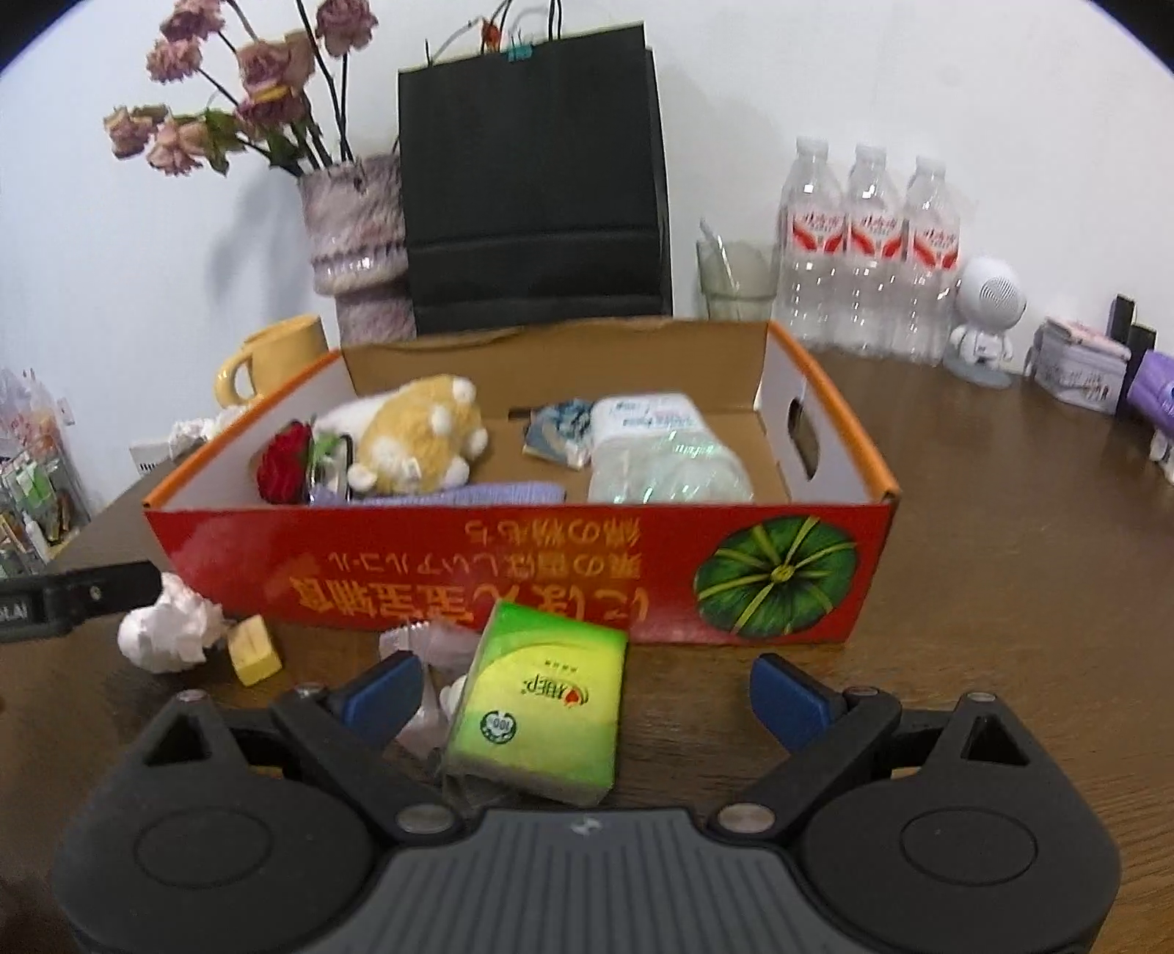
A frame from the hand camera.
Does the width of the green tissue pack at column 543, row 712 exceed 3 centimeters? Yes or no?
yes
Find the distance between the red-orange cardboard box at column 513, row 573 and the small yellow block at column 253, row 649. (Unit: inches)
5.2 inches
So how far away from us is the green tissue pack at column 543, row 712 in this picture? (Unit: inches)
6.5 inches
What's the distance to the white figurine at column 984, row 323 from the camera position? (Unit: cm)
43.3 centimeters
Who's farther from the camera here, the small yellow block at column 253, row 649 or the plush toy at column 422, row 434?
the plush toy
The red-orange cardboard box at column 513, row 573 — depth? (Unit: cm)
19.8 centimeters
